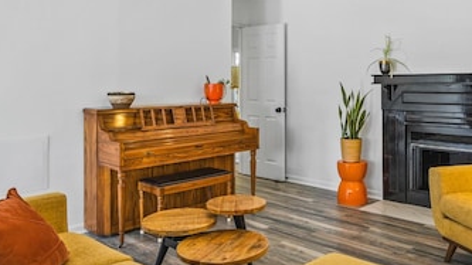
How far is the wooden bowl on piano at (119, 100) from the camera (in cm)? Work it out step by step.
Edge pixels: (107, 98), (135, 98)
Actual span ≈ 23.6 cm
Apparent span = 135 − 107 = 28 px
Focal length ≈ 470 px
Distance = focal length × actual span / apparent span = 470 × 23.6 / 28 = 396.1 cm
